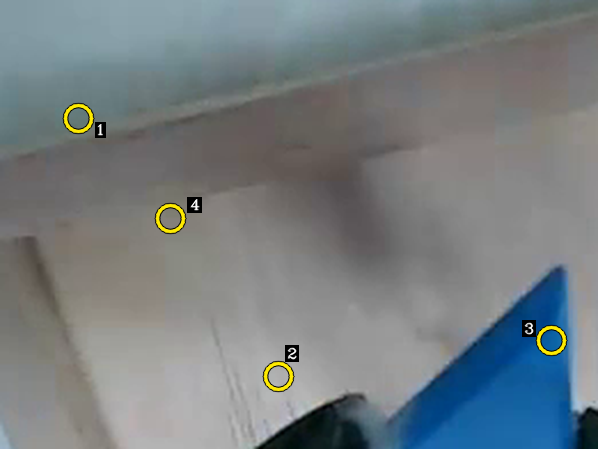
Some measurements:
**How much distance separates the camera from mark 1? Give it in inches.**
5.3 inches

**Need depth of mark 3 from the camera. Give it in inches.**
4.3 inches

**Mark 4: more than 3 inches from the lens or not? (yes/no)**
yes

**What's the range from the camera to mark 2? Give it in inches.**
5.6 inches

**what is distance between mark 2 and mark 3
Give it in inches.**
1.8 inches

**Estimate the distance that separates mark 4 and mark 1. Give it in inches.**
0.6 inches

